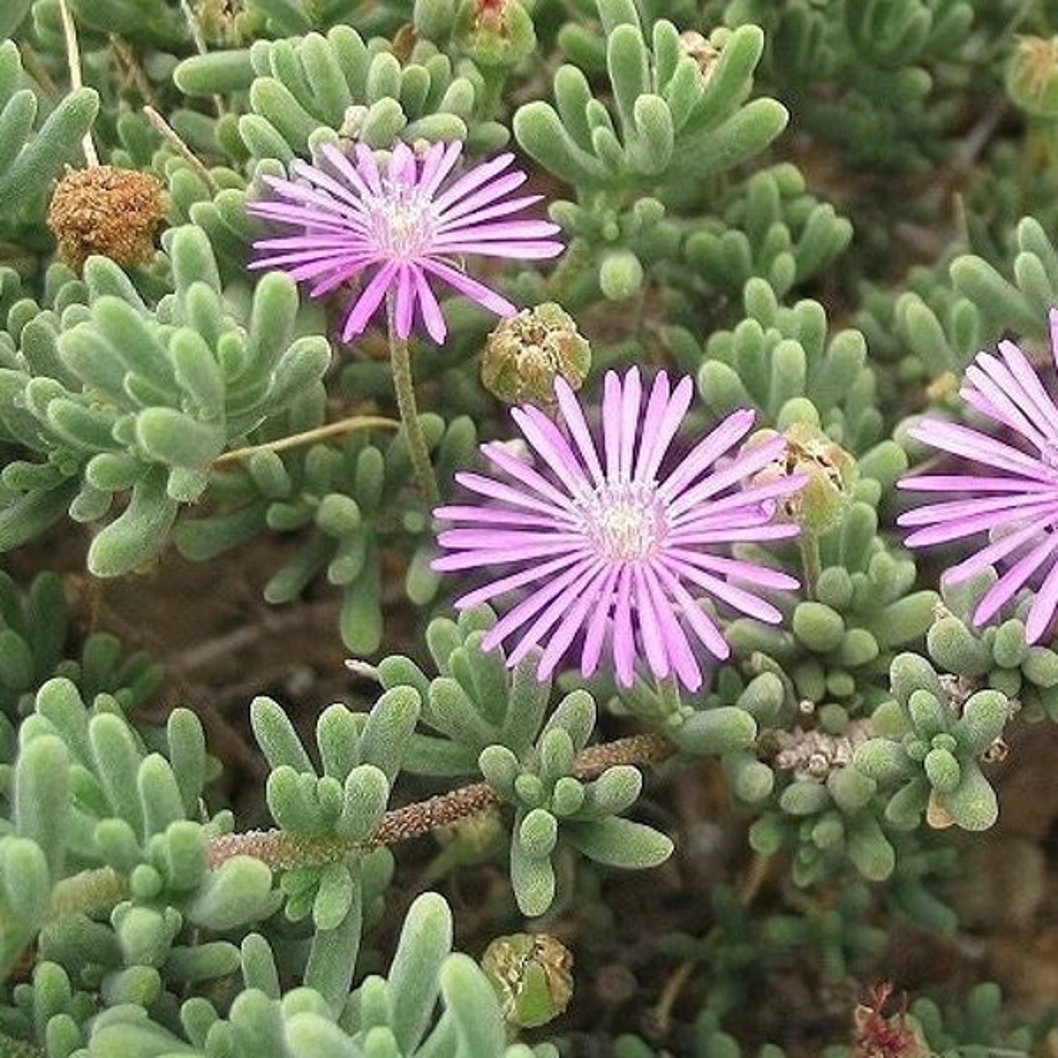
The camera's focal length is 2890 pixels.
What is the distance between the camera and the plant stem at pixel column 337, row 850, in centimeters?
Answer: 19.2 centimetres
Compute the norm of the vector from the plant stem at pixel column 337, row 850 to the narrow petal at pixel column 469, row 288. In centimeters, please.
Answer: 4.0 centimetres
